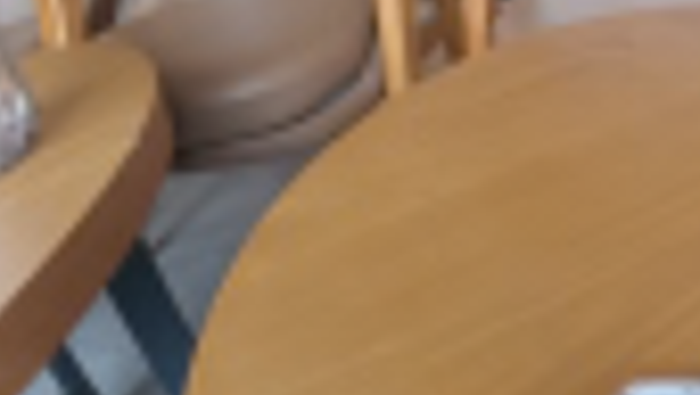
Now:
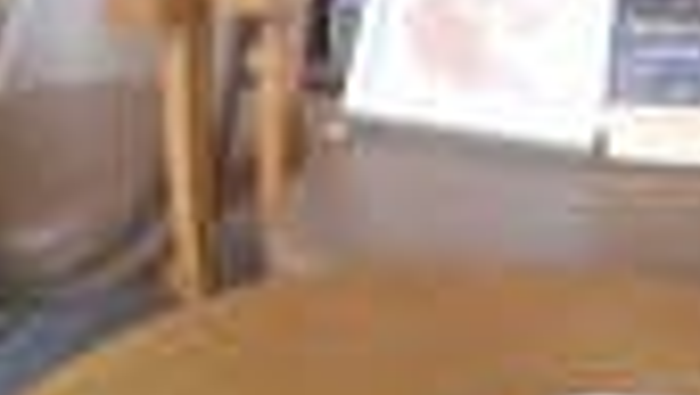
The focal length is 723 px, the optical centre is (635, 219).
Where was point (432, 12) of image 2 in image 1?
out of view
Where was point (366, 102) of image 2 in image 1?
out of view
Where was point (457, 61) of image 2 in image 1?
out of view
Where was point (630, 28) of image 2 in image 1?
out of view
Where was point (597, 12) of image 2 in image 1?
out of view
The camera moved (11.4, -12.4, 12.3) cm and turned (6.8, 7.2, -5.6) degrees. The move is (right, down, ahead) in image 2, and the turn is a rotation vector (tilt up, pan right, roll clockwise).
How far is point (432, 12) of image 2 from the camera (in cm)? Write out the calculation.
Match in image 1: out of view, so can't triangulate
Depth ~ 80.0 cm
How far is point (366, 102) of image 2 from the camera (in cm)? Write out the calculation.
Match in image 1: out of view, so can't triangulate
Depth ~ 77.3 cm
